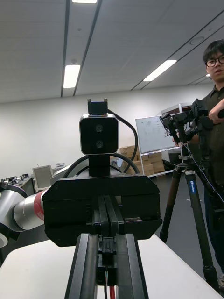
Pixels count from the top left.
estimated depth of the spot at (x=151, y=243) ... 0.82m
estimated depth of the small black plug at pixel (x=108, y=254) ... 0.08m
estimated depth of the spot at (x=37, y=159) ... 4.77m
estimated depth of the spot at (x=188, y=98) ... 6.02m
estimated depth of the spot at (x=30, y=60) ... 3.12m
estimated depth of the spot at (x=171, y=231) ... 2.29m
